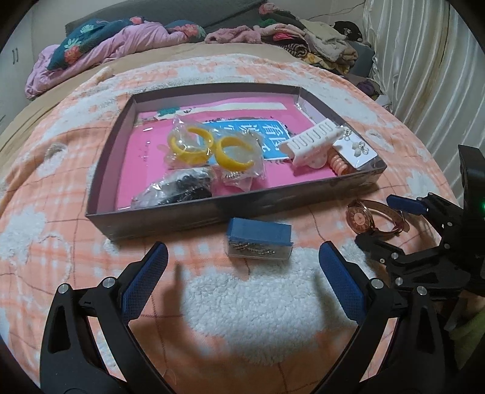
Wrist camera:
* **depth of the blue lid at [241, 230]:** 12 centimetres.
